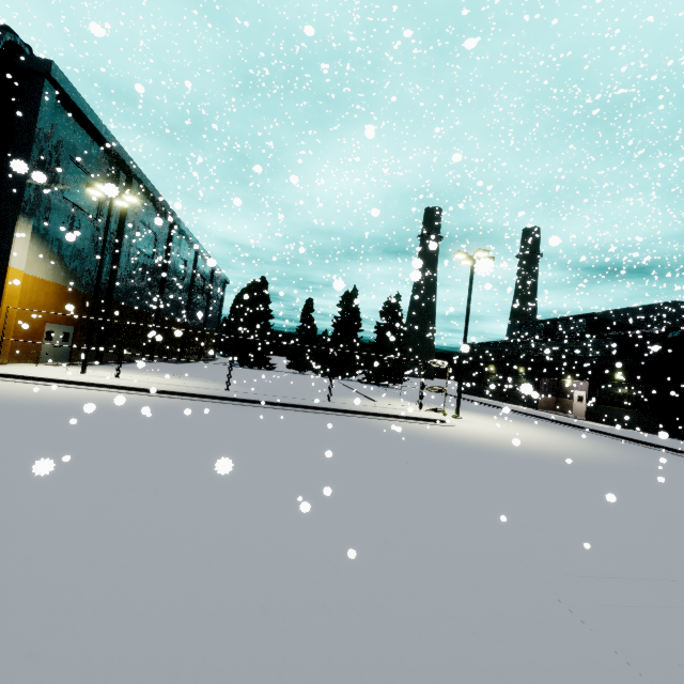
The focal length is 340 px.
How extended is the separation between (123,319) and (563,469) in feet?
109

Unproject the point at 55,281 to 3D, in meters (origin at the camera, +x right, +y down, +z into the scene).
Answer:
(-17.69, -3.72, 21.08)

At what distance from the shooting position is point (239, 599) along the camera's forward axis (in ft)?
11.5

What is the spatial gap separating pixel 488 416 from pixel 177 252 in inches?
1492

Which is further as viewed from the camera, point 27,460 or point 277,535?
point 27,460

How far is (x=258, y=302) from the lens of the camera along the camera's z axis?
5509 cm

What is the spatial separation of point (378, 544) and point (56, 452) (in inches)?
266

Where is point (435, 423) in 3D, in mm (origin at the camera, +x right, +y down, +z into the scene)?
(4734, 4139, 17312)

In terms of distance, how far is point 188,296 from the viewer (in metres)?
46.8

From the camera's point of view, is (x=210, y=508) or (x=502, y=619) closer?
(x=502, y=619)

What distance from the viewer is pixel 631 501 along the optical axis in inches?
337

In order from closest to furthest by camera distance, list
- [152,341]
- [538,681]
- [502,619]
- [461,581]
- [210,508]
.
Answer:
[538,681]
[502,619]
[461,581]
[210,508]
[152,341]

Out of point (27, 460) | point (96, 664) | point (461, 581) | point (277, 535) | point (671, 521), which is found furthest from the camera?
point (671, 521)

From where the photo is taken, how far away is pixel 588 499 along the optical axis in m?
8.30

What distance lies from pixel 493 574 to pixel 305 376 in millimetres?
40641

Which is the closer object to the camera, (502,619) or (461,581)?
(502,619)

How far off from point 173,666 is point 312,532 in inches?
99.3

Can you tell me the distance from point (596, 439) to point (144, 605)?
76.5 feet

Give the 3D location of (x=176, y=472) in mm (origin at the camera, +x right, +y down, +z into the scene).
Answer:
(-3234, 2565, 6699)

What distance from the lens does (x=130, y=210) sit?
27906mm

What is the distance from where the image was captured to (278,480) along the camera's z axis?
6992 mm

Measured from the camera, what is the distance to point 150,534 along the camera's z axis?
4465 mm

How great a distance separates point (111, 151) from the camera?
945 inches
